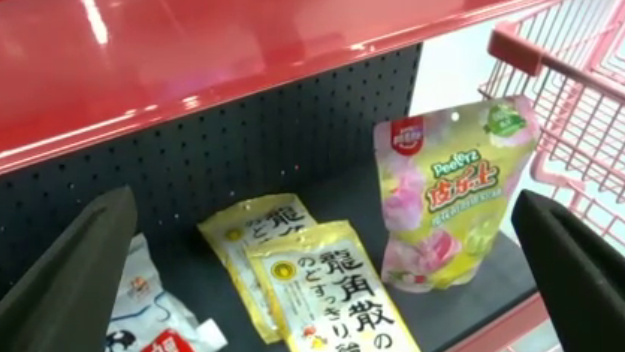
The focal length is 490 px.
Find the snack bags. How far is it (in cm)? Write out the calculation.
Position in the image: (329, 301)
Edges: (278, 324), (382, 284)
Span in pixels = sqrt((382 - 278)^2 + (324 - 284)^2) = 111 px
True span: about 12.3 cm
Distance = focal length * true span / span in pixels = 490 * 12.3 / 111 = 54.3 cm
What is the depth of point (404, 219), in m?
0.490
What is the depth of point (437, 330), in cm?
53.0
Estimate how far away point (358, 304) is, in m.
0.520
